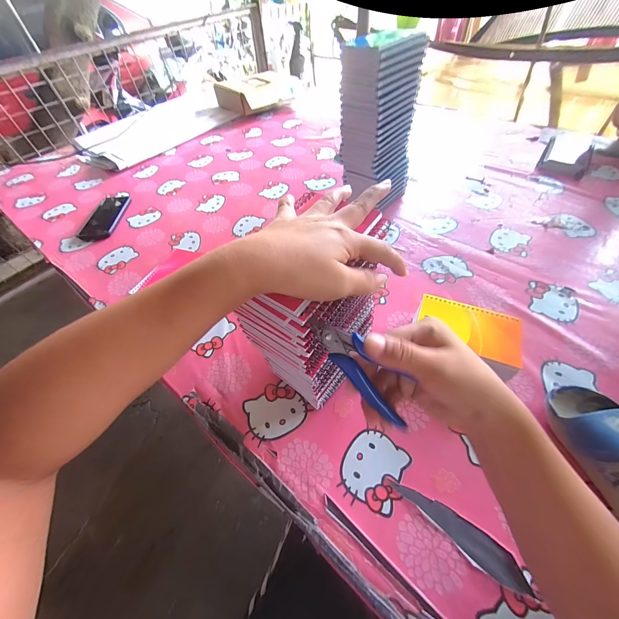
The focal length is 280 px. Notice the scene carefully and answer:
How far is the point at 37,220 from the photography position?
724 mm

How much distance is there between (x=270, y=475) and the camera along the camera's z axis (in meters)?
0.332

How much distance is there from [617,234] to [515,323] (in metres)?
0.416

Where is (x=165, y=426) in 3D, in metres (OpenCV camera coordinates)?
(-0.637, 0.517, 1.222)

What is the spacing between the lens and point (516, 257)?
0.534 metres

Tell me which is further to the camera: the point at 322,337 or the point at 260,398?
the point at 260,398

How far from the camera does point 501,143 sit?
2.686 feet

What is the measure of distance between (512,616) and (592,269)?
0.550 m

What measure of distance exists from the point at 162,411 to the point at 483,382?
1381mm

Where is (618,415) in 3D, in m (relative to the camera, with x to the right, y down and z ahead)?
(0.348, 0.119, 0.311)

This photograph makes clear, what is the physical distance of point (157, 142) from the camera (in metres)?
0.960

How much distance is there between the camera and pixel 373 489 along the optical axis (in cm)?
31.9

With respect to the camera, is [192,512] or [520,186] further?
[192,512]

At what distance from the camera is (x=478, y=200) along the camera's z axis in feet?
2.152

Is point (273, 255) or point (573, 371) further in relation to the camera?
point (573, 371)

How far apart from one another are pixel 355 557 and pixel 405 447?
125 mm

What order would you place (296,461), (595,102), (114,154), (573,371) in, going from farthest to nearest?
1. (595,102)
2. (114,154)
3. (573,371)
4. (296,461)

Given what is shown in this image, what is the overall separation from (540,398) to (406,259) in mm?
305

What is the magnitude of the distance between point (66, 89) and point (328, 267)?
1428 mm

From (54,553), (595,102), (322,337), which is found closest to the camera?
(322,337)

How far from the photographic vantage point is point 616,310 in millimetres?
450

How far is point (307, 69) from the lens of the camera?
5.632 feet

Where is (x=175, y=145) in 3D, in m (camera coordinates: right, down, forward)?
(-0.468, -0.572, 0.964)
